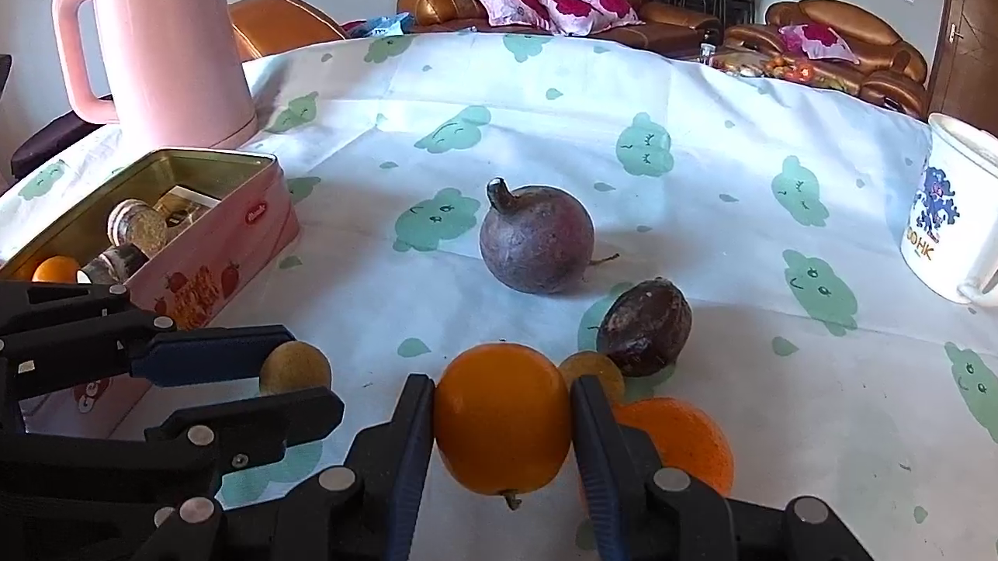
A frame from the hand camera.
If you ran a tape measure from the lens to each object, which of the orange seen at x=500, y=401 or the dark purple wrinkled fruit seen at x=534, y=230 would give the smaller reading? the orange
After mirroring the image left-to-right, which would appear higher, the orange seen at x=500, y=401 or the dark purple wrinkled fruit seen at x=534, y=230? the dark purple wrinkled fruit
